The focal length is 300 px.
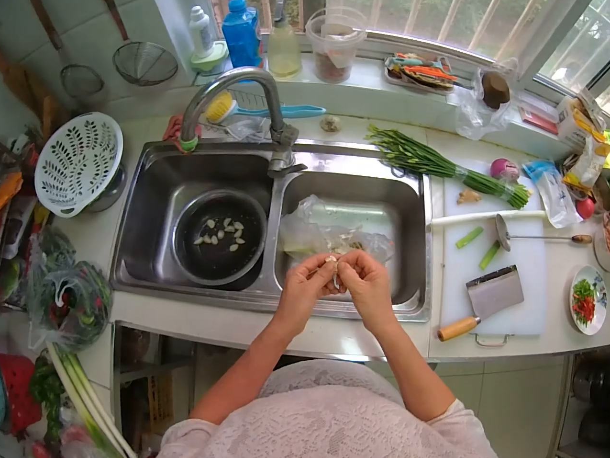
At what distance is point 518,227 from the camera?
610 millimetres

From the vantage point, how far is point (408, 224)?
770 mm

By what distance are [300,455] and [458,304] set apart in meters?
0.49

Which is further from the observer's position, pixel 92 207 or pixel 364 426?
pixel 92 207

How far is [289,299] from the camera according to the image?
15.21 inches

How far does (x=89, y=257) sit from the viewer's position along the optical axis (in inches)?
24.39

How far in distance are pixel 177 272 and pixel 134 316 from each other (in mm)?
210

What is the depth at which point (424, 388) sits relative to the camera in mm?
342

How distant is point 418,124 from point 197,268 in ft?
2.42

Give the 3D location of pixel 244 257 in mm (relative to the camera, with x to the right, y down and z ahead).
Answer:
(-172, 77, 819)

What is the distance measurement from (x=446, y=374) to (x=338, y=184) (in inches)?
42.67

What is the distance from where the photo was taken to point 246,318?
0.60 meters

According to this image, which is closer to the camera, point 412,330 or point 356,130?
point 412,330

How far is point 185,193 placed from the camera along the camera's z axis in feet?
2.90

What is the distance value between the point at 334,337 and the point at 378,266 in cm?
28.3

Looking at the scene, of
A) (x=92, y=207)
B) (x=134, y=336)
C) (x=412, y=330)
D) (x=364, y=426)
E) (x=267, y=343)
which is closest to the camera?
(x=364, y=426)

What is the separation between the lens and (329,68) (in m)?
0.61

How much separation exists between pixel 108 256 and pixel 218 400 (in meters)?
0.53

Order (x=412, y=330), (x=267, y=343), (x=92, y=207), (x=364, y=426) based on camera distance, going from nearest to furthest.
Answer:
1. (x=364, y=426)
2. (x=267, y=343)
3. (x=412, y=330)
4. (x=92, y=207)

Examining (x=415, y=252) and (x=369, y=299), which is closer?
(x=369, y=299)

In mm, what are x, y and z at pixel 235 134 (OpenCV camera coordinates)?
(-143, -195, 575)

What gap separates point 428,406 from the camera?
0.33 m

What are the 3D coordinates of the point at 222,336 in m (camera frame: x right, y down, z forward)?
(-0.184, 0.231, 0.597)
